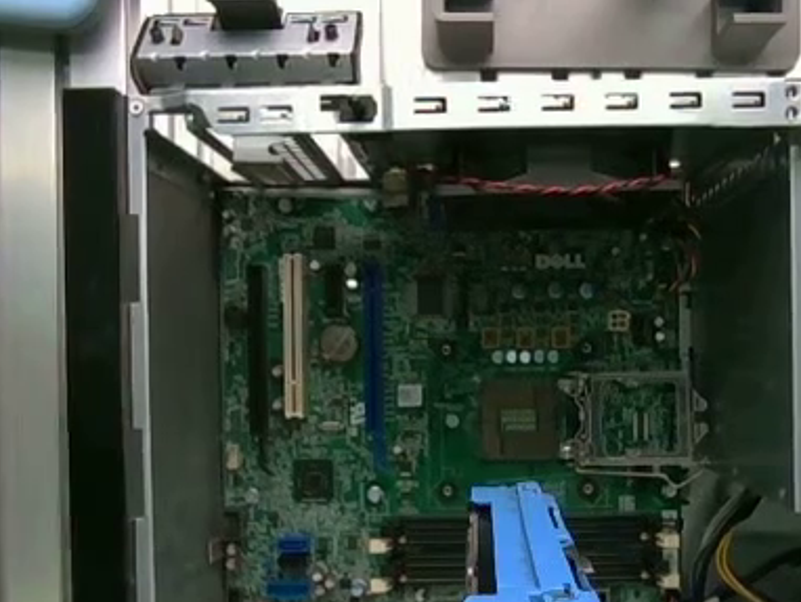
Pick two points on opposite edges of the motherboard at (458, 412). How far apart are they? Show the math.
Actual span ~ 24.7 cm
Edge pixels: (225, 416), (697, 409)
Span in pixels = sqrt((697 - 225)**2 + (416 - 409)**2) = 472 px
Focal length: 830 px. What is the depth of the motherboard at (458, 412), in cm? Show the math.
Depth = focal length * actual span / span in pixels = 830 * 24.7 / 472 = 43.4 cm
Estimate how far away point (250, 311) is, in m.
0.436
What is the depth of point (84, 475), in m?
0.287
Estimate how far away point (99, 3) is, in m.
0.439
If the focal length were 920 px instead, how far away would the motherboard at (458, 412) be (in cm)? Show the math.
Depth = focal length * actual span / span in pixels = 920 * 24.7 / 472 = 48.1 cm
